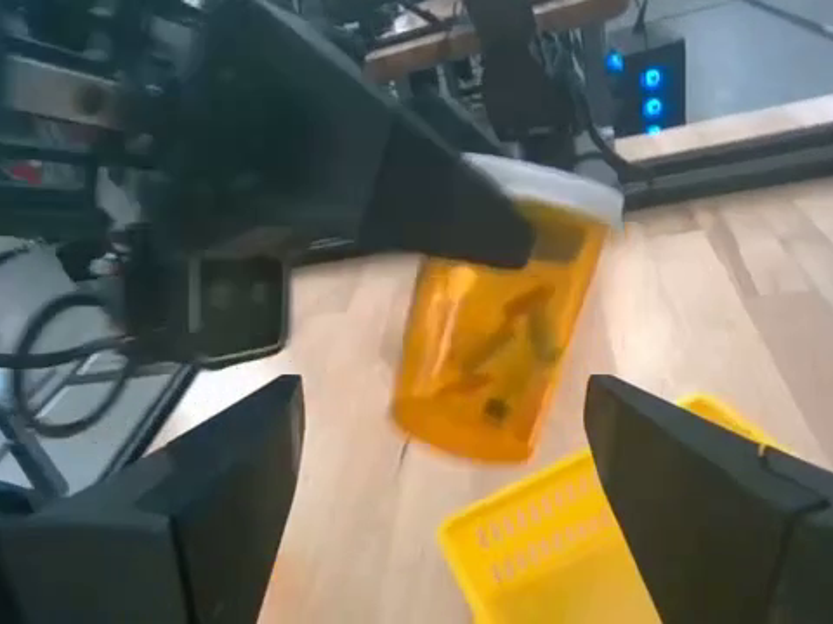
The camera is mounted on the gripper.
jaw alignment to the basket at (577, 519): Right 7.8 cm, then down 14.2 cm
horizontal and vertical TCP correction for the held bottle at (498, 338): Right 1.2 cm, then up 0.4 cm
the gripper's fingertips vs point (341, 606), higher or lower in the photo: Higher
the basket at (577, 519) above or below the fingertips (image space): Below
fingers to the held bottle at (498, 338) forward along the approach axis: 2.3 cm
